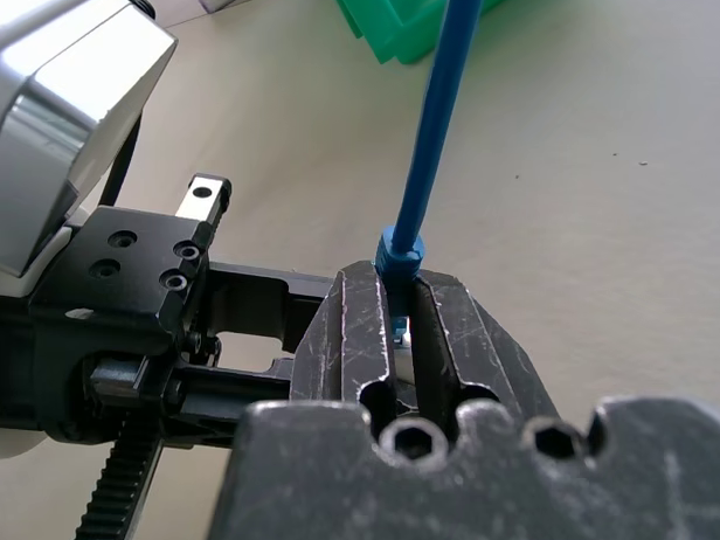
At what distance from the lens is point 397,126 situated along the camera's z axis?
0.646ft

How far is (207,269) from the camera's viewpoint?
0.397ft

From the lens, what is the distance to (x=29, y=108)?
0.218 feet

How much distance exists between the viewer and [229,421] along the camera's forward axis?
0.097 meters

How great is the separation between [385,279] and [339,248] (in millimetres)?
89

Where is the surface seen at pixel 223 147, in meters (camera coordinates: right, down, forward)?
(-0.076, -0.068, 0.256)

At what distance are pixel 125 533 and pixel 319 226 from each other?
0.418 feet

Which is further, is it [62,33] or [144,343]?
[144,343]

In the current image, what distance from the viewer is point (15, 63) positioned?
65mm

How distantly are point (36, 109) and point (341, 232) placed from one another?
0.126 metres

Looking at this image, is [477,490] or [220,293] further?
[220,293]

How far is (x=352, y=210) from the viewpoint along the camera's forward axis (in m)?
0.188

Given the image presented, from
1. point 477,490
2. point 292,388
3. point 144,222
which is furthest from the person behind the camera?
point 144,222

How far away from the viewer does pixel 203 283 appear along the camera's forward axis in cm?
11.8

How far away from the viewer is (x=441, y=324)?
0.247ft

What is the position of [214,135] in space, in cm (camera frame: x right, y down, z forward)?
(-8.5, -7.9, 26.7)

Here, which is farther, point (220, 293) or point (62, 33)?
point (220, 293)

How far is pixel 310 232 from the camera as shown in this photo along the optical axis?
194 mm

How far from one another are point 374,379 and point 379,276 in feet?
0.103

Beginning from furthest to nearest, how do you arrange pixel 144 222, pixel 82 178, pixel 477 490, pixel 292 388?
pixel 144 222
pixel 82 178
pixel 292 388
pixel 477 490

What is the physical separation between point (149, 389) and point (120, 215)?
0.043 m

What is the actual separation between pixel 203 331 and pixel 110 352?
0.103ft

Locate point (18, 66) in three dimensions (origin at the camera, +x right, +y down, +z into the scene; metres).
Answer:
(-0.049, -0.029, 0.065)
